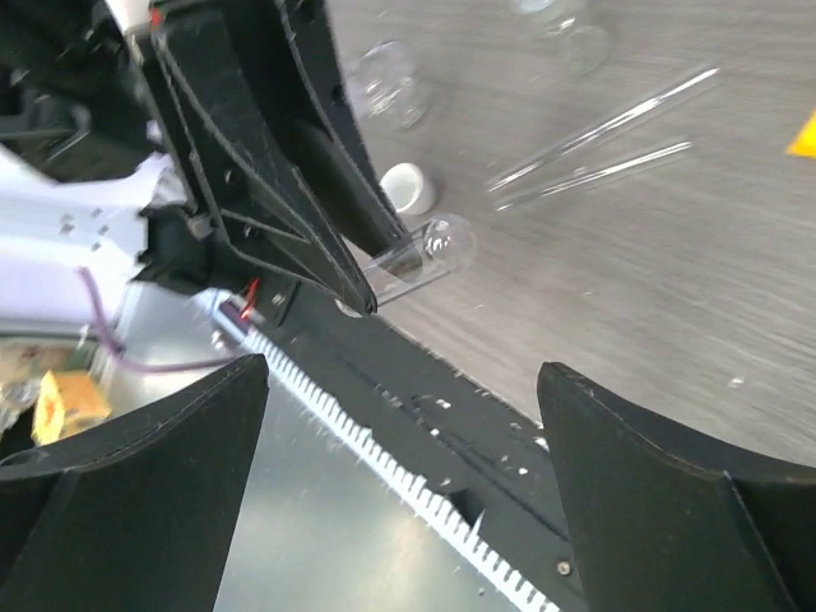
- fingertips → the small white dish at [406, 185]: 33.1 centimeters
